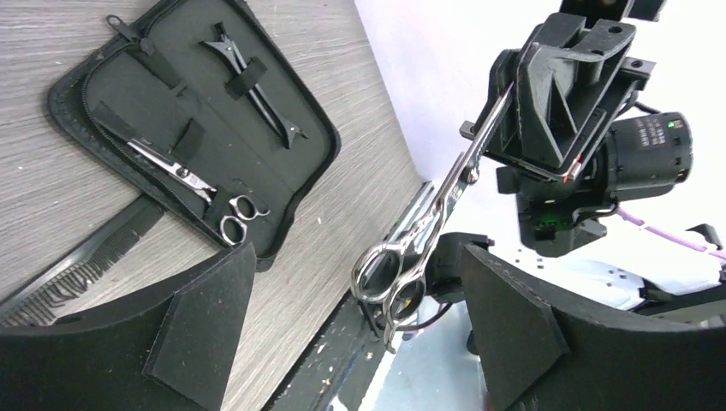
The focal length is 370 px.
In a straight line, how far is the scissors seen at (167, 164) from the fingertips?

206 mm.

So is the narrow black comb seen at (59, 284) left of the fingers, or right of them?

The answer is left.

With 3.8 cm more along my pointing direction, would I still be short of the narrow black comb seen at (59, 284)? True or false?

false

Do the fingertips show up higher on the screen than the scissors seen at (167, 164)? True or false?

False.

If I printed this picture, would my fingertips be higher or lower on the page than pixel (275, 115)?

The fingertips are lower in the picture.

